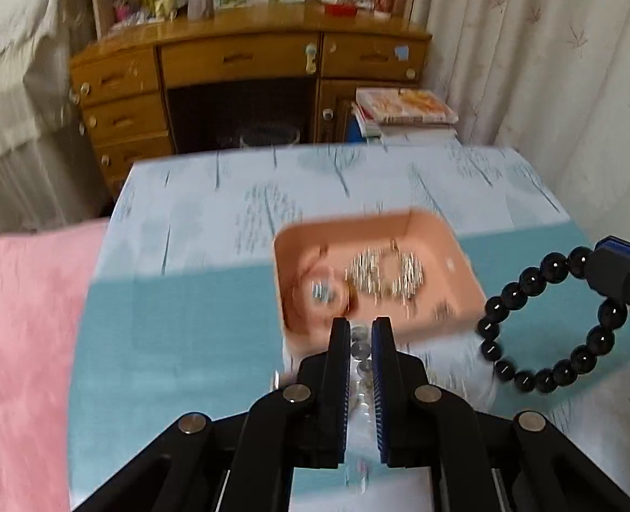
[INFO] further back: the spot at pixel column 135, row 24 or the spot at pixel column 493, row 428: the spot at pixel column 135, row 24
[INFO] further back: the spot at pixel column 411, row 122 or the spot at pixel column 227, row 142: the spot at pixel column 227, row 142
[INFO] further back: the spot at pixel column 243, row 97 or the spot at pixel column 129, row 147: the spot at pixel column 243, row 97
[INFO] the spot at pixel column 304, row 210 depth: 0.403 m
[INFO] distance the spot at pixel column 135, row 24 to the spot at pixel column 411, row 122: 1.108 m
